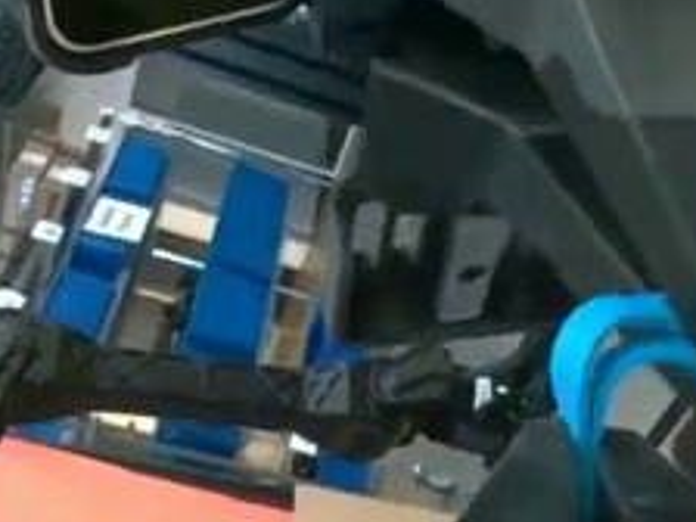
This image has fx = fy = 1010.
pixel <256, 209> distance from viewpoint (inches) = 157
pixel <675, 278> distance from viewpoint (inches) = 4
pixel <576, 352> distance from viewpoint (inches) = 4
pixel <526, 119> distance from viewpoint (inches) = 5
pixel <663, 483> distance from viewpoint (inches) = 3
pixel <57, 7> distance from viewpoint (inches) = 6
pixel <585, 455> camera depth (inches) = 4
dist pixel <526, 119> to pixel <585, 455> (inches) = 2
